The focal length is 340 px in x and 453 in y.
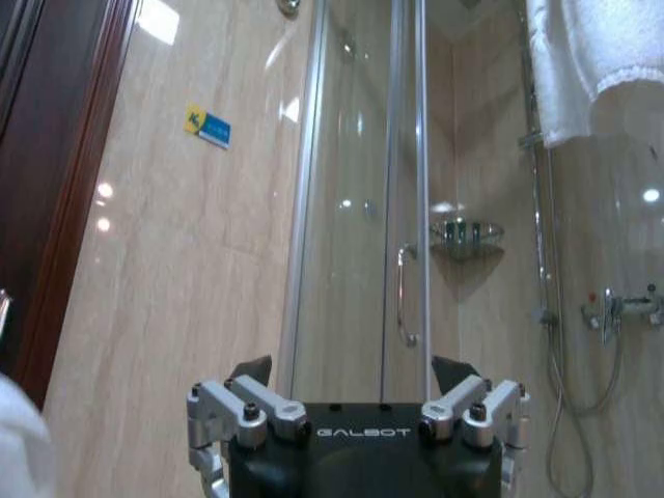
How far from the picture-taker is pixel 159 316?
2.596ft

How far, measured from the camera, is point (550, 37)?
0.648 metres

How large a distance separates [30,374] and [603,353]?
147.7 centimetres

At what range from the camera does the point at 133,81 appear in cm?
84.0

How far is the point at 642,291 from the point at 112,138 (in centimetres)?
149.1

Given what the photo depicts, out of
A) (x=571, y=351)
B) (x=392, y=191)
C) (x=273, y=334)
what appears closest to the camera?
(x=392, y=191)

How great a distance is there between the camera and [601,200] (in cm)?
113.8

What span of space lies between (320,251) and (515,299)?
829 mm

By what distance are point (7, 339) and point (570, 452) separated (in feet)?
4.964

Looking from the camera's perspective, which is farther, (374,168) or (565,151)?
(565,151)

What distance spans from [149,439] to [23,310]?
336 millimetres

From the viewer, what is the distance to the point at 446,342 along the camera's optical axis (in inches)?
55.24

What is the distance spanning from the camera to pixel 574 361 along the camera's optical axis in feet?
3.622

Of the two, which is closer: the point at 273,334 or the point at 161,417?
the point at 161,417

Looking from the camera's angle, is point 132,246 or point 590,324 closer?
point 132,246

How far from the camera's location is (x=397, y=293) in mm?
668

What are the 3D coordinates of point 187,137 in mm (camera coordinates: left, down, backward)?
(394, -230, -895)

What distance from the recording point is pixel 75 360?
691 millimetres

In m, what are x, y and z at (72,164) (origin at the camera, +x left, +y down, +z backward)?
(0.577, -0.145, -0.734)

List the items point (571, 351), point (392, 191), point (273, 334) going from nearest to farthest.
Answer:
point (392, 191) < point (273, 334) < point (571, 351)

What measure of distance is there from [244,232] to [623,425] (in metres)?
1.171

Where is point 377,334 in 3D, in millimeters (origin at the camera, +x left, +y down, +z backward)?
(-85, 125, -690)

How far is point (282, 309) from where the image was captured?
978 mm
